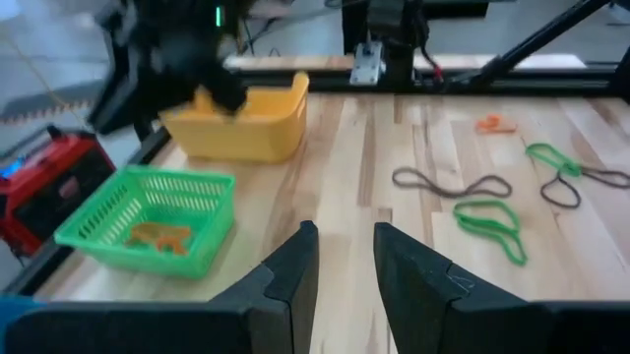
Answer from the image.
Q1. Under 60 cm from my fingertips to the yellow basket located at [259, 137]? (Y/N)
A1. Y

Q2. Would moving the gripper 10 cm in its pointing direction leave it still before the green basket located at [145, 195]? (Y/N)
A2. Y

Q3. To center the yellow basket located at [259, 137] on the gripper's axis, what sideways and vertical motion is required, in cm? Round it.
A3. left by 9 cm, then down by 3 cm

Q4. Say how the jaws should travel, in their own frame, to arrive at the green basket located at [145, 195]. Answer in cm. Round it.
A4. left by 23 cm, then down by 10 cm, then forward by 27 cm

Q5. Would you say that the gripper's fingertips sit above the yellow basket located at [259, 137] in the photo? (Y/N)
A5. N

